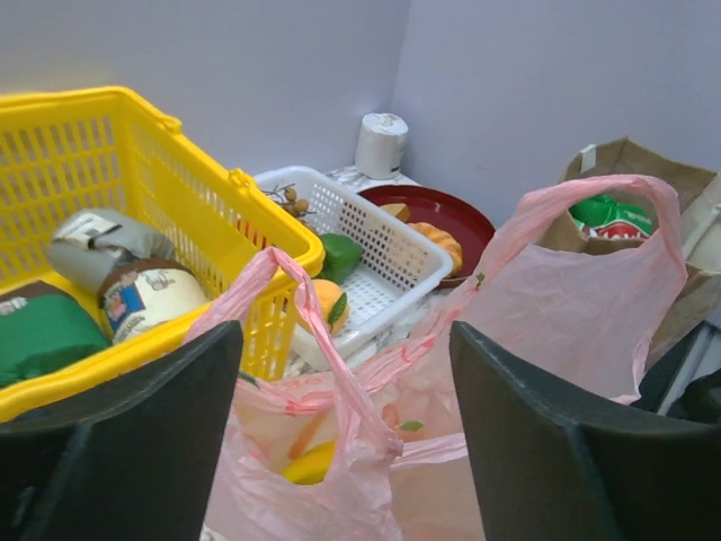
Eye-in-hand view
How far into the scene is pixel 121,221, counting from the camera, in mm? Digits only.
582
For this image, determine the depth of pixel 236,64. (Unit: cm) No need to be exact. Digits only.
71
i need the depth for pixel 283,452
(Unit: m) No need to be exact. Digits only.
0.38
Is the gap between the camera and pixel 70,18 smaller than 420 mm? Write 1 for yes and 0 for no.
0
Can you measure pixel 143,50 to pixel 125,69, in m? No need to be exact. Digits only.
0.04
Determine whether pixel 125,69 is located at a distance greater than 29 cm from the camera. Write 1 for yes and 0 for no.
1
